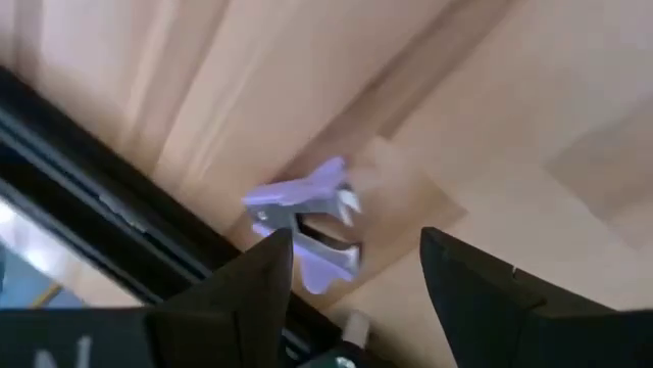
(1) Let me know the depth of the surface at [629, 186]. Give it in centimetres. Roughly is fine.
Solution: 10 cm
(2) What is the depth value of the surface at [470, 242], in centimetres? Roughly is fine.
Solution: 13 cm
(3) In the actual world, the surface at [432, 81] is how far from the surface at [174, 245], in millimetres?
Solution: 139 mm
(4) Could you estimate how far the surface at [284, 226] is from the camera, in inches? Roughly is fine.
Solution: 6 in
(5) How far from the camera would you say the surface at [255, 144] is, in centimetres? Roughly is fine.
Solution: 14 cm
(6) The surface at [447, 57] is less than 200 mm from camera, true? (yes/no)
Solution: yes
